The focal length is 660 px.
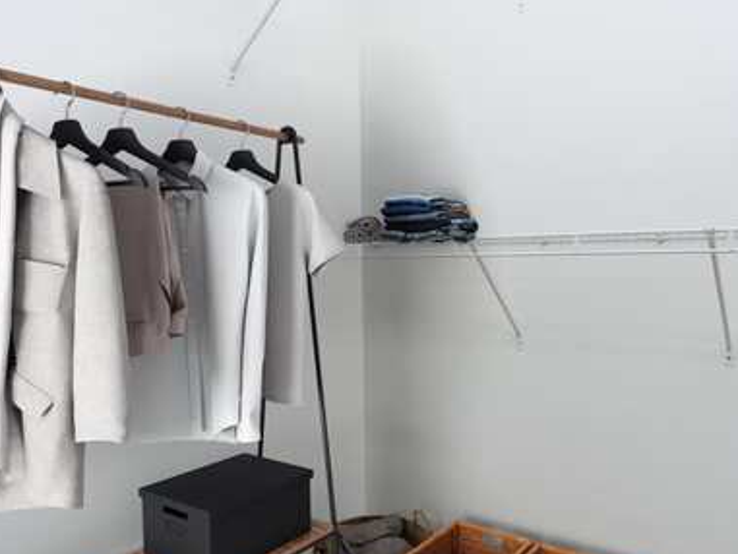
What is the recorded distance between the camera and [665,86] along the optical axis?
72.5 inches

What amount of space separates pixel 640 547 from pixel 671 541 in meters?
0.10

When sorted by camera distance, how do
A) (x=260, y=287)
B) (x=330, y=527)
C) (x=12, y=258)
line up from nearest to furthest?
(x=12, y=258) < (x=260, y=287) < (x=330, y=527)

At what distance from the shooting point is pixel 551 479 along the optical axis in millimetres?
2088

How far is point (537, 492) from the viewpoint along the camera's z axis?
6.96 feet

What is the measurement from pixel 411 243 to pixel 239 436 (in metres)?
0.92

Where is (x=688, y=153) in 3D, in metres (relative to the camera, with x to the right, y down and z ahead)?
(0.90, -0.35, 1.80)

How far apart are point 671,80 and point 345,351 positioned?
145 centimetres

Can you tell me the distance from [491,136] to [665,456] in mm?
1158

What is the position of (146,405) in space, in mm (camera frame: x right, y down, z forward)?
(-524, 309, 1600)

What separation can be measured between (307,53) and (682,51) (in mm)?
1242

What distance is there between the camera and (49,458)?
4.00 feet

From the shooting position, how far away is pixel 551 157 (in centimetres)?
206

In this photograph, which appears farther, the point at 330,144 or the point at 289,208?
the point at 330,144

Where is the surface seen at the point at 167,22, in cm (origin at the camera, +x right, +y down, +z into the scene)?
(-56, -71, 198)

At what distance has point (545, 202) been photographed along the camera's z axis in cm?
208

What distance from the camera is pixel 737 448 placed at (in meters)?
1.72

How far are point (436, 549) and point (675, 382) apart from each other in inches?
37.2

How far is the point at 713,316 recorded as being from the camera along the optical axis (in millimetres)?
1754

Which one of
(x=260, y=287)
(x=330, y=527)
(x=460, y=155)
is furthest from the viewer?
(x=460, y=155)

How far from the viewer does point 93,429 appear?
122 cm

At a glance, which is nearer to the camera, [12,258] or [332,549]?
[12,258]
